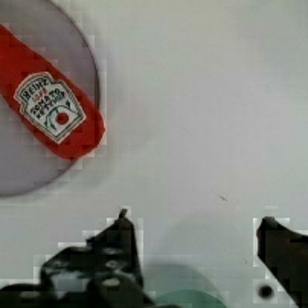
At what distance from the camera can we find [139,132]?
53.9 cm

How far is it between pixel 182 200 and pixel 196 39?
18.5 cm

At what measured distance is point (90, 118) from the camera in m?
0.473

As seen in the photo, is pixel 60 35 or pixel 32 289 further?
pixel 60 35

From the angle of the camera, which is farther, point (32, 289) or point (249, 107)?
point (249, 107)

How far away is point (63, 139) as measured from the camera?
468 mm

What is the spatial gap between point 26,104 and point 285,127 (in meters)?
0.298

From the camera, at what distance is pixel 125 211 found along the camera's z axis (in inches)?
21.28

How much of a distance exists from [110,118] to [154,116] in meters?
0.051

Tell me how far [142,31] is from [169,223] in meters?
0.220

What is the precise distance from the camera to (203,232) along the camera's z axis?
0.550 metres

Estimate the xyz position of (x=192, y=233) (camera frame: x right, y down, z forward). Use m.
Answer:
(0.044, 0.092, 0.549)

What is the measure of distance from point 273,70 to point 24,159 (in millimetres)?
302

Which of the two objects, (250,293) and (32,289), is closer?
(32,289)

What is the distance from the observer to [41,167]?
20.55 inches

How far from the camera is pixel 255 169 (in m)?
0.562

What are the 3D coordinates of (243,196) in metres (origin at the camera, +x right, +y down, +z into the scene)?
(0.103, 0.049, 0.559)

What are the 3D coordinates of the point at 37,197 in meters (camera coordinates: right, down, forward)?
(-0.134, 0.050, 0.530)

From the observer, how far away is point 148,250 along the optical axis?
0.543 meters

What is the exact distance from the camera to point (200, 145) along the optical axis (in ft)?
1.805

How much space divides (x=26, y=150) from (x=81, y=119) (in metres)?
0.090
